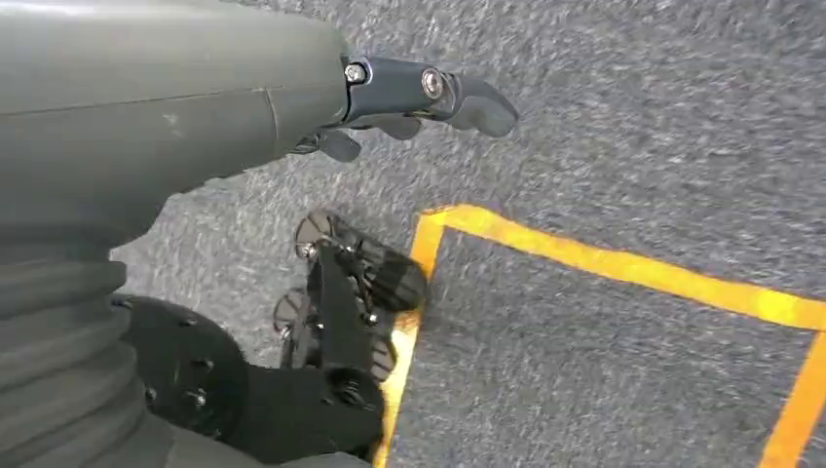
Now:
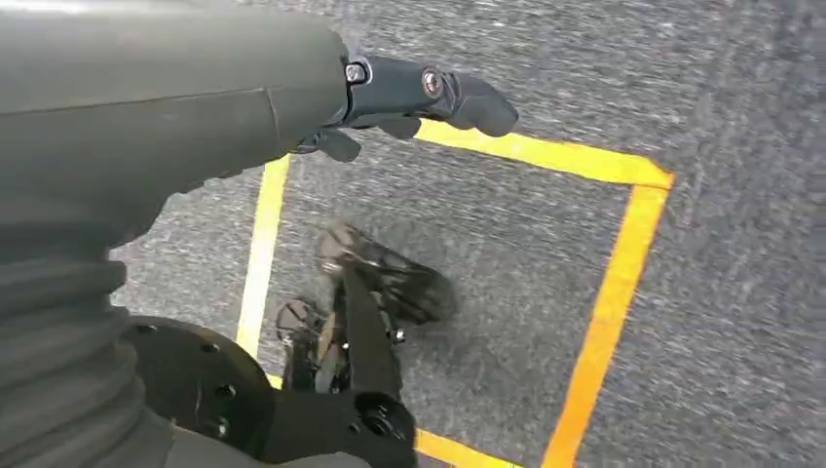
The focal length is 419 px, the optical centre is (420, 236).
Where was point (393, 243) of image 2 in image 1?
[371, 230]
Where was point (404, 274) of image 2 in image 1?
[380, 261]
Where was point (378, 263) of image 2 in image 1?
[355, 249]
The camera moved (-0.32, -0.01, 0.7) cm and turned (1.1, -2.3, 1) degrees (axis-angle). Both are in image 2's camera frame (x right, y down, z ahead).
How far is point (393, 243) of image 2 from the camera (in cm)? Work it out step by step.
In image 1: (371, 230)
Lens distortion: small
With the camera's turn undone = (371, 230) rotated by (-1.1, 2.3, -1) degrees = (388, 239)
Disparity in x = 388 - 393 = -5 px, too small to triangulate
Depth ≈ 19.3 cm
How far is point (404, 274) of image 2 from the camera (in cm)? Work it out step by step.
In image 1: (380, 261)
Lens distortion: small
With the camera's turn undone = (380, 261) rotated by (-1.1, 2.3, -1) degrees = (397, 270)
Disparity in x = 397 - 404 = -7 px, too small to triangulate
Depth ≈ 19.3 cm
